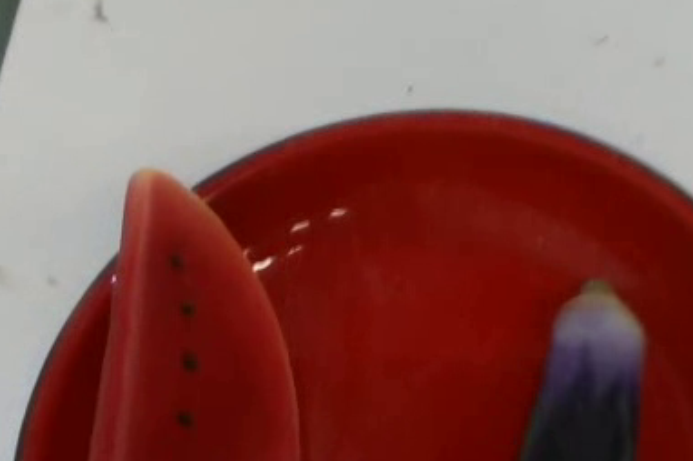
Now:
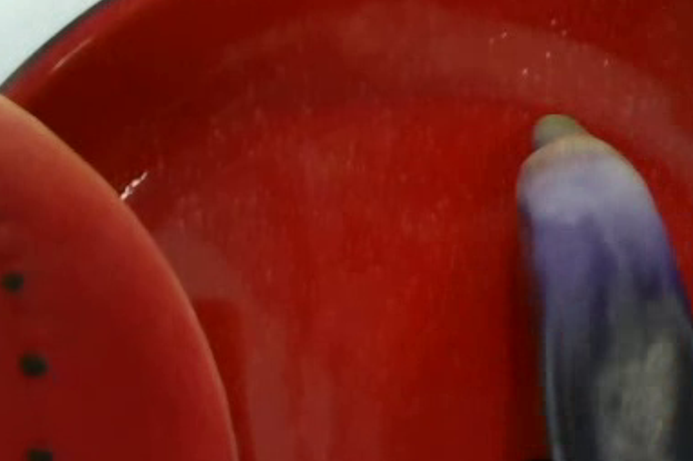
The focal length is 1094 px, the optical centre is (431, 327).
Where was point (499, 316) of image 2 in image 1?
[490, 400]
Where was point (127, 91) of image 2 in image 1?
[270, 207]
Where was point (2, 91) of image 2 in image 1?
[196, 190]
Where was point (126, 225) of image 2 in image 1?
[255, 290]
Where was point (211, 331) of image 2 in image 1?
[291, 376]
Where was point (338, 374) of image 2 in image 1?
[372, 420]
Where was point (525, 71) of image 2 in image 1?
[537, 241]
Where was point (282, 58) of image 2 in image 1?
[377, 203]
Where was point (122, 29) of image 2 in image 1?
[277, 167]
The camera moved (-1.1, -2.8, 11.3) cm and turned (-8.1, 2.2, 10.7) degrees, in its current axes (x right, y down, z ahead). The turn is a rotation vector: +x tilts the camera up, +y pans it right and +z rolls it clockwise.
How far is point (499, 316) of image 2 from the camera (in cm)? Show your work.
In image 1: (490, 400)
Lens distortion: small
With the camera's turn undone = (490, 400) rotated by (8.1, -2.2, -10.7) degrees = (446, 238)
Shift in y = 238 - 316 = -78 px
Pixels from centre = 238 - 327 = -89 px
Depth = (focal length * move down - pixels from centre * move ahead) / shift = (1094 * (-2.8) - (-89) * 11.3) / (-78) = (-3063.2 - (-1005.7)) / (-78) = -2057.5 / (-78) = 26.4 cm
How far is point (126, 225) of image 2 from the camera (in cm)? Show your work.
In image 1: (255, 290)
Lens distortion: small
With the camera's turn undone = (255, 290) rotated by (8.1, -2.2, -10.7) degrees = (191, 172)
Shift in x = 191 - 126 = 65 px
Pixels from centre = 191 - 431 = -240 px
Depth = (focal length * move right - pixels from centre * move ahead) / shift = (1094 * (-1.1) - (-240) * 11.3) / 65 = (-1203.4 - (-2712)) / 65 = 1508.6 / 65 = 23.2 cm
